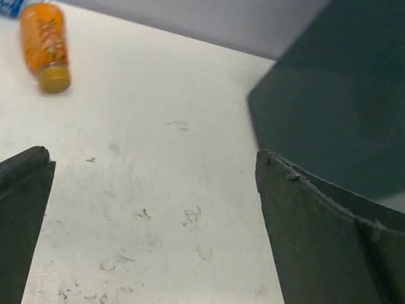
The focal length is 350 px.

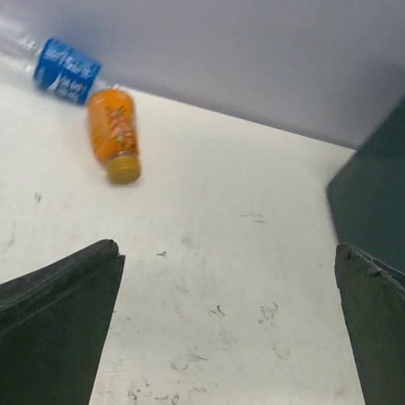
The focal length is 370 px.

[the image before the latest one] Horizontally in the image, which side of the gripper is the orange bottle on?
Left.
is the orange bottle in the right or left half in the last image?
Left.
